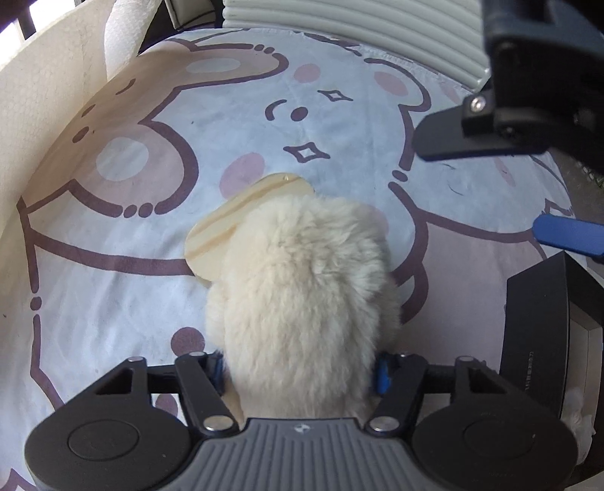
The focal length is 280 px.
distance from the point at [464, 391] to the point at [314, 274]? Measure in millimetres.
Around 72mm
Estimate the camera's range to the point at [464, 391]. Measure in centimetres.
Around 7.0cm
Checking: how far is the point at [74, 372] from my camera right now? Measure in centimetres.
Around 14.1cm
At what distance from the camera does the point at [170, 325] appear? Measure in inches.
Around 6.4in
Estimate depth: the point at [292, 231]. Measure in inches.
Around 4.8in
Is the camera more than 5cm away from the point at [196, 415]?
Yes
